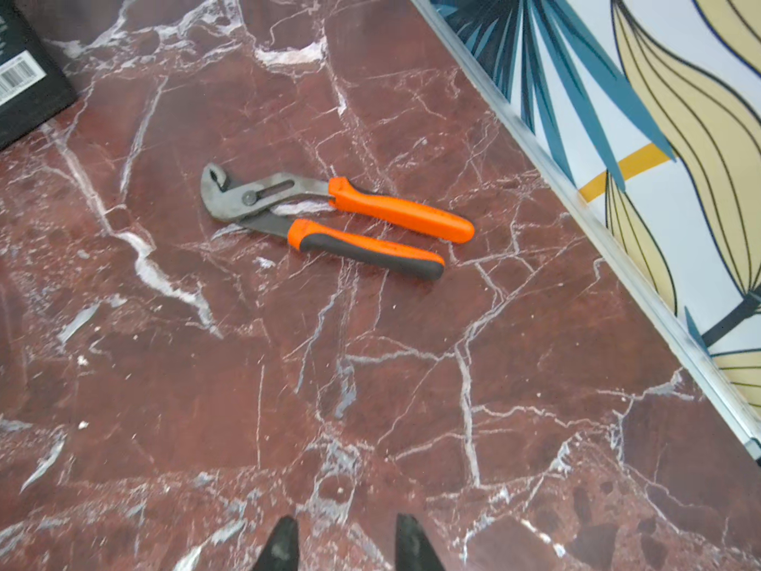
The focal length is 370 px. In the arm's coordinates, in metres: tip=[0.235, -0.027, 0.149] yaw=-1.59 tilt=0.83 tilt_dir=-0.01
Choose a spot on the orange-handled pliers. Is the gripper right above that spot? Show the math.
Orange-handled pliers: pixel (242, 204)
Going straight down, the gripper lands at: (348, 502)
Gap right in the image ≈ -0.079 m
Gap up in the image ≈ 0.186 m
Image right, in the arm's axes = (cos(yaw), sin(yaw)) = (cos(-1.59), sin(-1.59)) = (-0.019, -1.000)
Image up, in the arm's axes = (-sin(yaw), cos(yaw)) = (1.000, -0.019)
Move = gap right × image right + gap up × image up = -0.079 × (-0.019, -1.000) + 0.186 × (1.000, -0.019) = (0.188, 0.075) m
New position = tip + move = (0.235, -0.027) + (0.188, 0.075) = (0.423, 0.048) m
Distance to move = √(0.188² + 0.075²) = 0.202 m
Lined up (within 0.02 m)? 0.202 ≥ 0.02, so no
